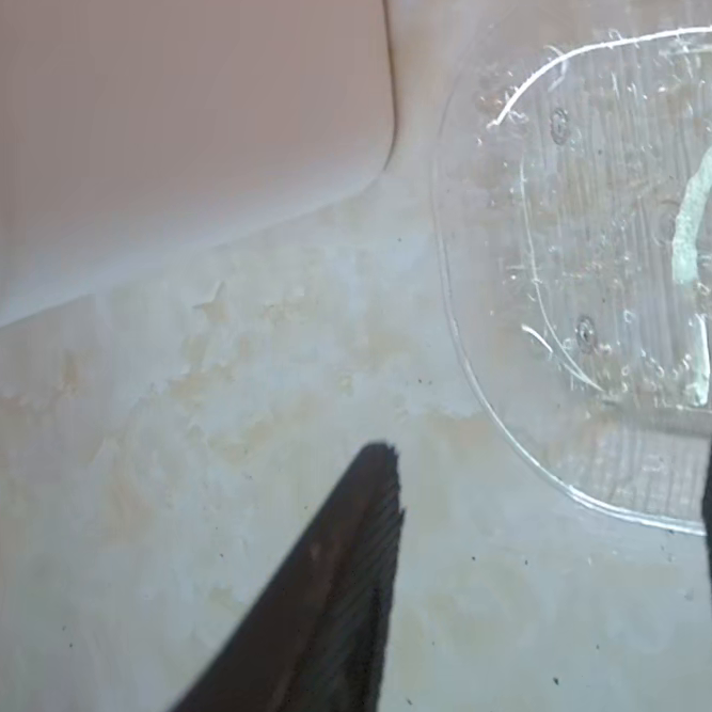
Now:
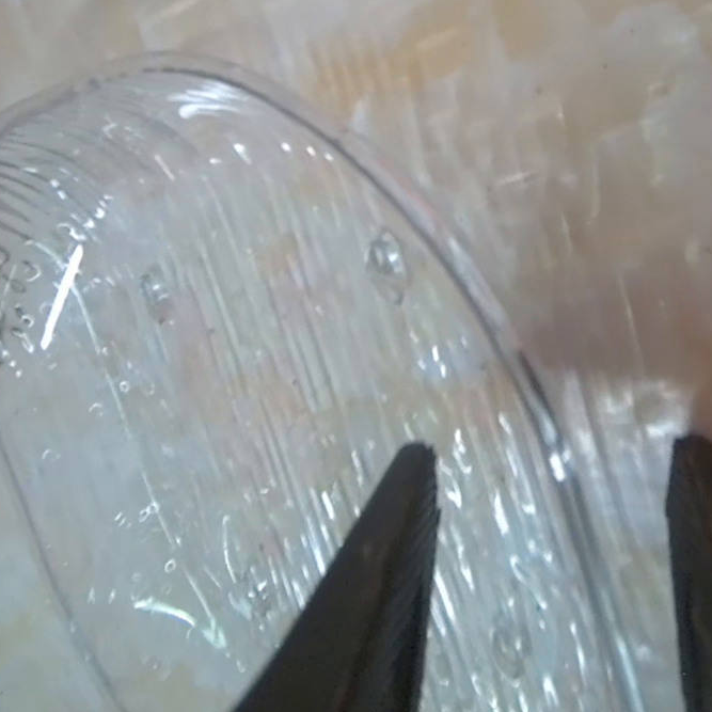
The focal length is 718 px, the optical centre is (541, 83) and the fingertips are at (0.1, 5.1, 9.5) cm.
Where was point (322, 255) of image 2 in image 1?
out of view
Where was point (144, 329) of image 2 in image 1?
[539, 152]
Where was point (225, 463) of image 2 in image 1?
[586, 243]
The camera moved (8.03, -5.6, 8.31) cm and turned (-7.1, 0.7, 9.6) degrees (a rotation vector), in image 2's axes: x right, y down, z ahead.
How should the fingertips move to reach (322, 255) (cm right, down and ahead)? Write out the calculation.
Match in image 1: out of view, so can't triangulate
Depth by eye ≈ 12.0 cm
Right of the camera ≈ -3.7 cm
Down from the camera ≈ 2.7 cm
Offset = (right, down, depth) - fingertips = (-3.7, 2.7, 12.0) - (0.1, 5.1, 9.5) = (-3.8, -2.4, 2.5) cm
Would closing now pinch that exact spot? no
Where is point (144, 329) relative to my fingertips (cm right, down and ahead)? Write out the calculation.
Match in image 1: (539, 152)
Lens distortion: small
With the camera's turn undone = (539, 152) rotated by (7.1, -0.7, -9.6) degrees = (534, 63)
Disparity in x = 534 - 144 = 390 px
Pixels from centre = 534 - 541 = -7 px
Depth = (focal length · move right - pixels from centre · move ahead) / disparity = (718 · 8.03 - (-7) · 8.31) / 390 = (5765.54 - (-58.17)) / 390 = 5823.71 / 390 = 14.9 cm
Right of the camera ≈ -8.3 cm
Down from the camera ≈ 4.8 cm
Offset = (right, down, depth) - fingertips = (-8.3, 4.8, 14.9) - (0.1, 5.1, 9.5) = (-8.4, -0.3, 5.4) cm
Would closing now pinch that exact spot? no
